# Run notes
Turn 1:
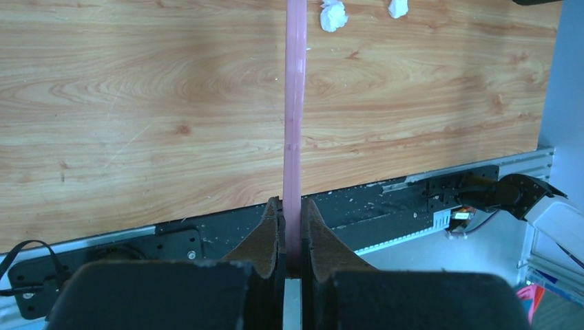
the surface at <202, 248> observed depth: 0.405 meters
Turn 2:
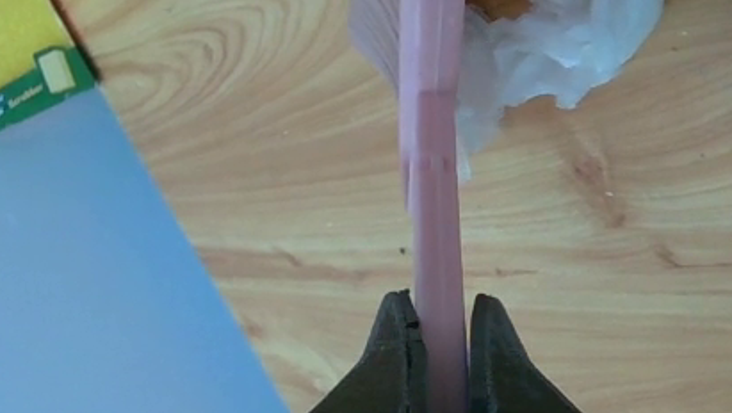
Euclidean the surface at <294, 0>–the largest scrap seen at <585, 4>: 0.139 meters
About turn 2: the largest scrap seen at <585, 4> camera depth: 0.187 meters
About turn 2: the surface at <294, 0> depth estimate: 0.297 meters
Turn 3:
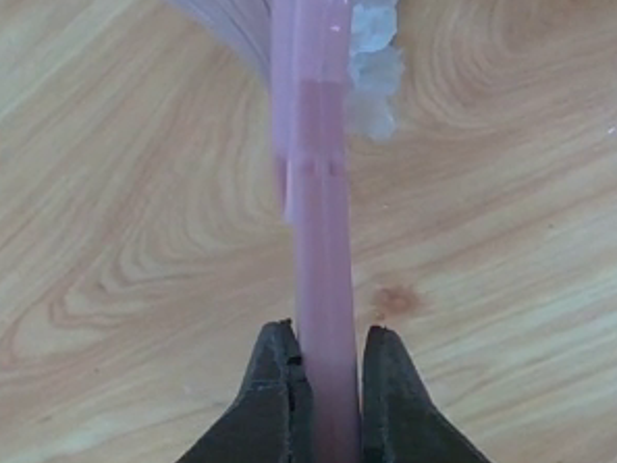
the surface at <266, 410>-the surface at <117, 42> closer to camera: the surface at <266, 410>
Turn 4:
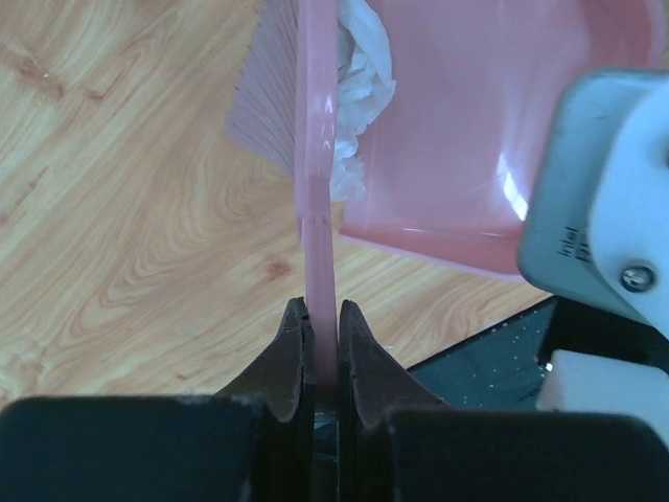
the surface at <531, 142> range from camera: 0.221 meters
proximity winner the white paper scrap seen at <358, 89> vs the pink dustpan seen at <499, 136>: the white paper scrap
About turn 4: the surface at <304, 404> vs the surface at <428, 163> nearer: the surface at <304, 404>
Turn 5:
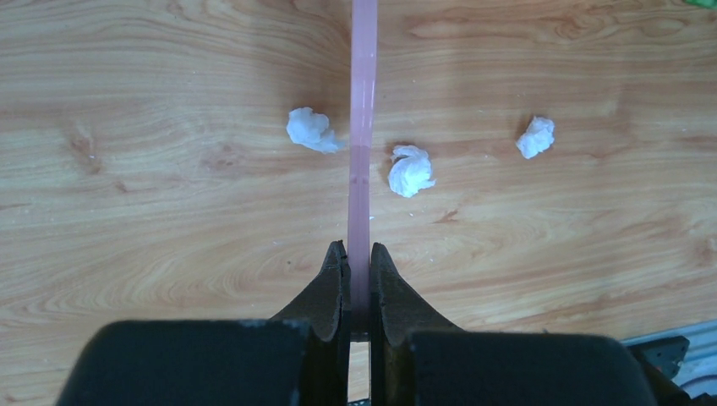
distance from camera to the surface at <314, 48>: 0.254 meters
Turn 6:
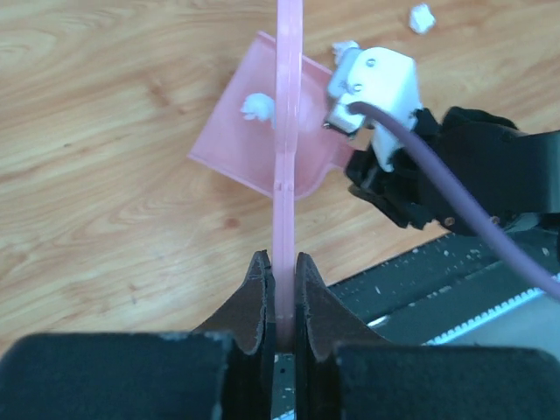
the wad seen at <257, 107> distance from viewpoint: 0.382 meters
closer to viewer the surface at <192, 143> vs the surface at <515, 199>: the surface at <515, 199>
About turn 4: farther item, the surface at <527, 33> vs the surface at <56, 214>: the surface at <56, 214>
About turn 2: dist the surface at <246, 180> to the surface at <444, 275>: 0.302 meters
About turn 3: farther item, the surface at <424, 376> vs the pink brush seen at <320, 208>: the surface at <424, 376>
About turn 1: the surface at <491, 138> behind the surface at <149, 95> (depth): 0.267 meters
